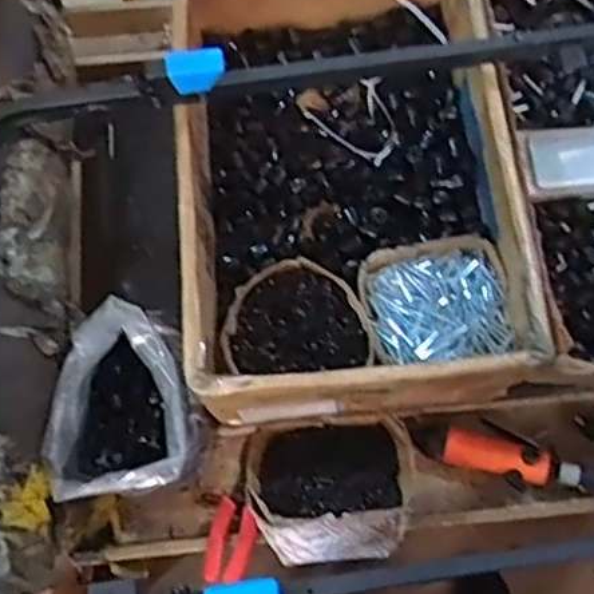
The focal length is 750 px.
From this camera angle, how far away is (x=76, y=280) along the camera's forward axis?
1049mm

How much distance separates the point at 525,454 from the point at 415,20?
0.57 meters

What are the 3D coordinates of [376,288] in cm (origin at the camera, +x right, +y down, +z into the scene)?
(8.9, -1.0, 82.9)

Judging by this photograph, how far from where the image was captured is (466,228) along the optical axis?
0.88 metres

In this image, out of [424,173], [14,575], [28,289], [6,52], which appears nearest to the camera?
[14,575]

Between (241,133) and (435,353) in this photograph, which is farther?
(241,133)

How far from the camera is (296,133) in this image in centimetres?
96.6

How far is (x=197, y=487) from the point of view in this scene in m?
0.88

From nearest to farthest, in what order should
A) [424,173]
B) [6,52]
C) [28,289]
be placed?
[28,289]
[6,52]
[424,173]

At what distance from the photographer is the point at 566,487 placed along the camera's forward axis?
2.740ft

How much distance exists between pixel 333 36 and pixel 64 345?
543 mm

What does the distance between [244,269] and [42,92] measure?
0.29m

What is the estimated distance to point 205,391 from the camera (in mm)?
696

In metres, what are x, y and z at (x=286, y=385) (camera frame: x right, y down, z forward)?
(-0.009, 0.082, 0.695)

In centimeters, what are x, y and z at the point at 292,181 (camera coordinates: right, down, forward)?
(-0.6, -14.8, 95.2)

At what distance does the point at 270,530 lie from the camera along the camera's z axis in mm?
775

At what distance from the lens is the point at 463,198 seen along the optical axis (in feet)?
2.95

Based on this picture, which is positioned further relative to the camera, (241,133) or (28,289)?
(241,133)

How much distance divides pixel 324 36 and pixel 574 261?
1.440 ft

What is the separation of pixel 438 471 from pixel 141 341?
1.238ft

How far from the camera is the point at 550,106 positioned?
38.48 inches

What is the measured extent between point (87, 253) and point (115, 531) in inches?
15.08

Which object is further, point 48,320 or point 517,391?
point 517,391
